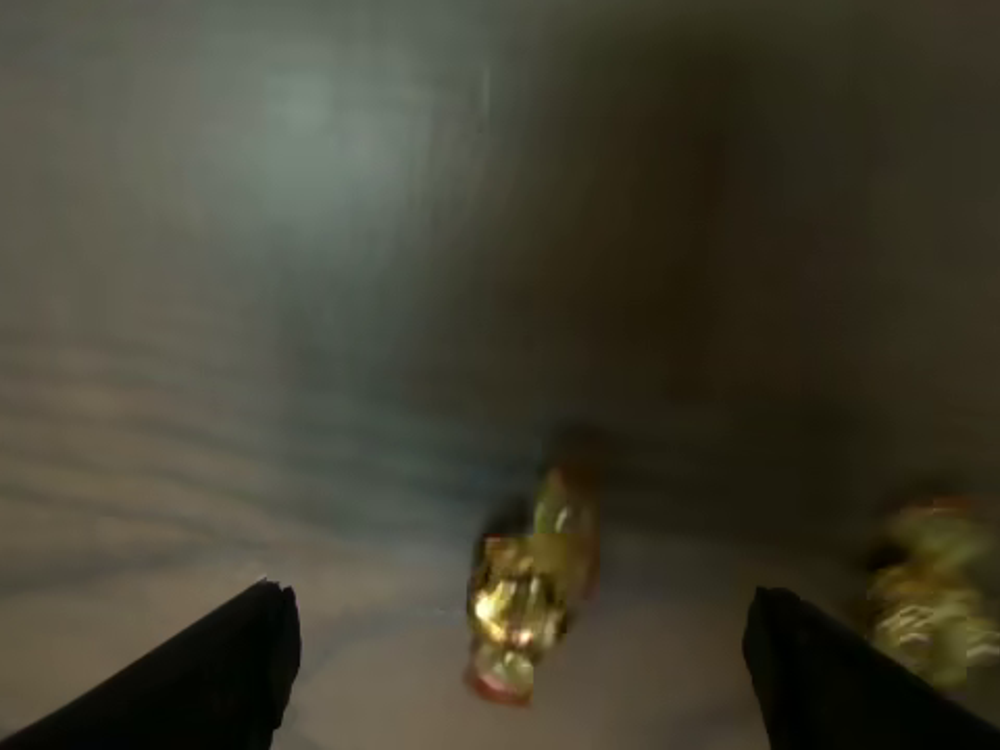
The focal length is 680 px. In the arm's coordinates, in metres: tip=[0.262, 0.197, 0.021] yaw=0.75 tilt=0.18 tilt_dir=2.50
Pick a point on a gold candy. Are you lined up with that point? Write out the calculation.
Gold candy: pixel (530, 580)
Where the gripper would land: (540, 471)
Error right in the picture ≈ -0.002 m
Error up in the picture ≈ -0.016 m
Picture right, in the arm's axes = (cos(yaw), sin(yaw)) = (cos(0.75), sin(0.75)) = (0.732, 0.682)
Picture up, in the arm's axes = (-sin(yaw), cos(yaw)) = (-0.682, 0.732)
Move = error right * picture right + error up * picture up = -0.002 * (0.732, 0.682) + (-0.016) * (-0.682, 0.732) = (0.009, -0.013) m
Target = tip + move = (0.262, 0.197) + (0.009, -0.013) = (0.271, 0.184) m
Length of the move = sqrt(0.009^2 + (-0.013)^2) = 0.016 m
Lined up (within 0.02 m)? 0.016 < 0.02, so yes
